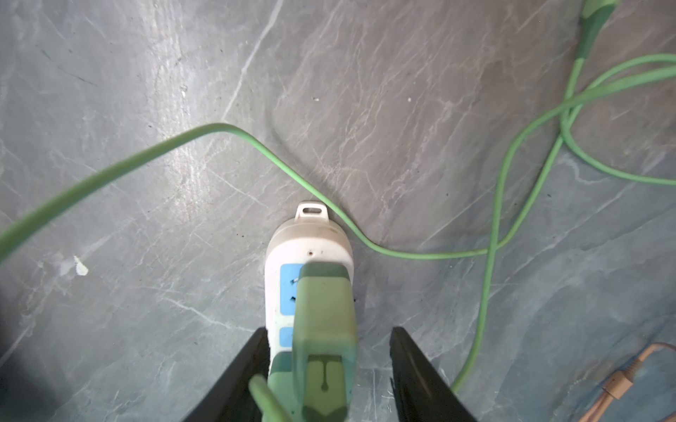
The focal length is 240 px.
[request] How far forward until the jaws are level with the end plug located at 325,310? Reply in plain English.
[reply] Measured along the approach axis, the fingertips are short of the end plug located at 325,310 by 0.5 in.
